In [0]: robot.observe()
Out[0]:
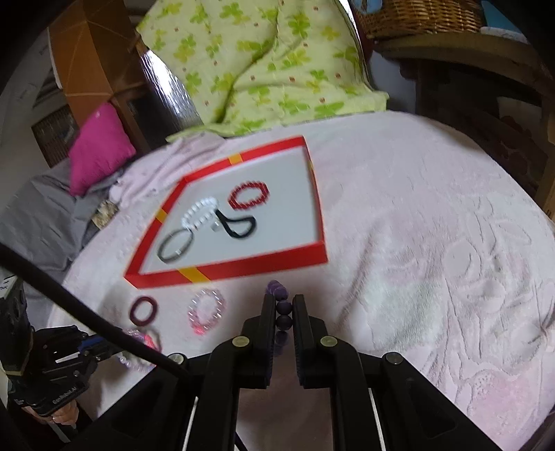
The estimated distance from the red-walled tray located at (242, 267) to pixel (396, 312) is 14.2 cm.
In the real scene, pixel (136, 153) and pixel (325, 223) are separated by 90.0 cm, point to point.
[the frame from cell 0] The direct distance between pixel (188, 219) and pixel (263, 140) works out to 32.0 cm.
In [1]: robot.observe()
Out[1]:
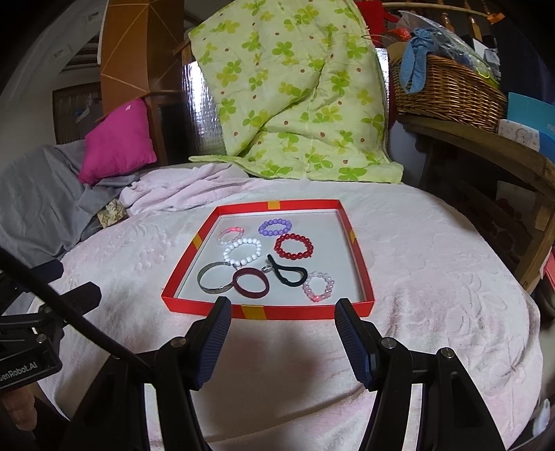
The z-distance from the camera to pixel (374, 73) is 62.6 cm.
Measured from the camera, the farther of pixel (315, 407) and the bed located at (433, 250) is the bed located at (433, 250).
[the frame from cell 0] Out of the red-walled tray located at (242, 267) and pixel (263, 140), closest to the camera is the red-walled tray located at (242, 267).
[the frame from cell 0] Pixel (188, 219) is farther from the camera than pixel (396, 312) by 17.2 cm.
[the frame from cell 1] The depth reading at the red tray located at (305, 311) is 22.6 cm.
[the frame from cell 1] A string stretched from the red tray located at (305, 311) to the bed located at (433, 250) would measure 28.4 cm.
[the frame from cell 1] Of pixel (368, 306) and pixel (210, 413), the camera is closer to pixel (210, 413).
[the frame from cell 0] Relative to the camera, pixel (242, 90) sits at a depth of 67.7 cm.
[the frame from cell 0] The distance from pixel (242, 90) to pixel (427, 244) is 84.8 cm.
